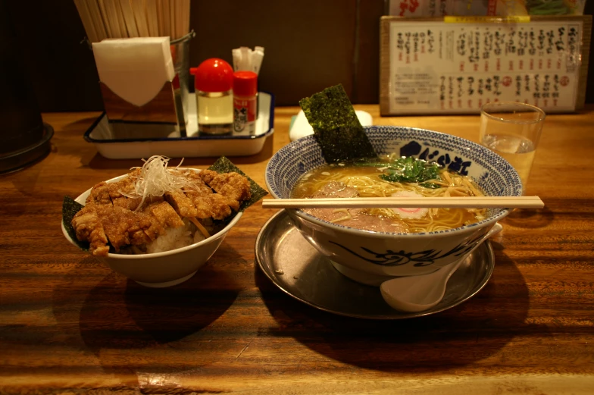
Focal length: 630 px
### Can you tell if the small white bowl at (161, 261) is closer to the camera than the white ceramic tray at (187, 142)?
yes

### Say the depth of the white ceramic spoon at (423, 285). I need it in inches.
approx. 19.3 inches

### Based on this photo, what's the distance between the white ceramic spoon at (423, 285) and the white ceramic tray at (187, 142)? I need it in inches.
approx. 14.4 inches

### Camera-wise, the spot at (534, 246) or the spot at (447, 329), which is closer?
the spot at (447, 329)

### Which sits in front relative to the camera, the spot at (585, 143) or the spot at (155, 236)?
the spot at (155, 236)

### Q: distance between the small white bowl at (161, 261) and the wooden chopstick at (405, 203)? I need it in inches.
approx. 7.4 inches

